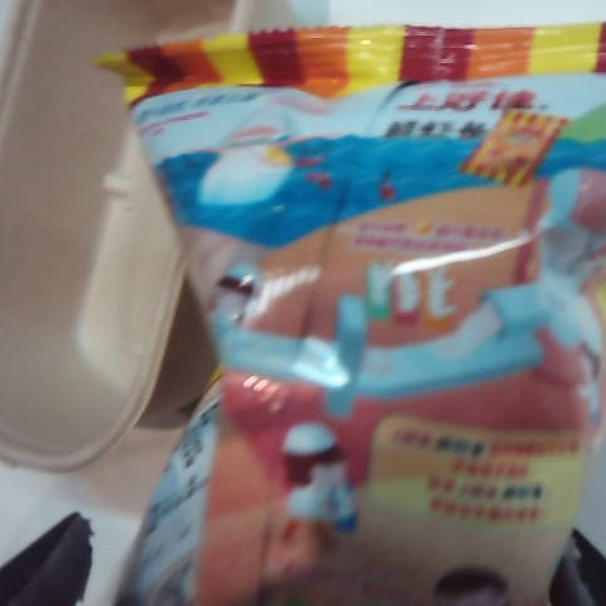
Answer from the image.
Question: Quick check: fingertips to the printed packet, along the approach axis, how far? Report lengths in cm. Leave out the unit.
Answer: 0.8

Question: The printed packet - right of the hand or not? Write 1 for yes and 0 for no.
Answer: 1

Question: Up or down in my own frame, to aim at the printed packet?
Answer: up

